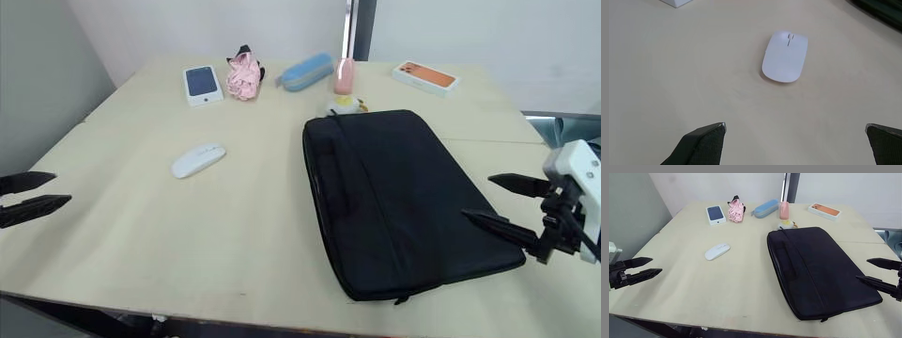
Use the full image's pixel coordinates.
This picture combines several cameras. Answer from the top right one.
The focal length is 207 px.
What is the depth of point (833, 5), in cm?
41.8
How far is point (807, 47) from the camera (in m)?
0.31
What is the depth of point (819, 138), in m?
0.20
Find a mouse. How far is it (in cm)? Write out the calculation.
Location: (786, 56)
Edge pixels: (765, 51), (804, 62)
Apparent size = √((804 − 765)² + (62 − 51)²) = 41 px
Actual size ≈ 5.6 cm
Distance from the camera = focal length × actual size ÷ apparent size = 207 × 5.6 ÷ 41 = 28.3 cm
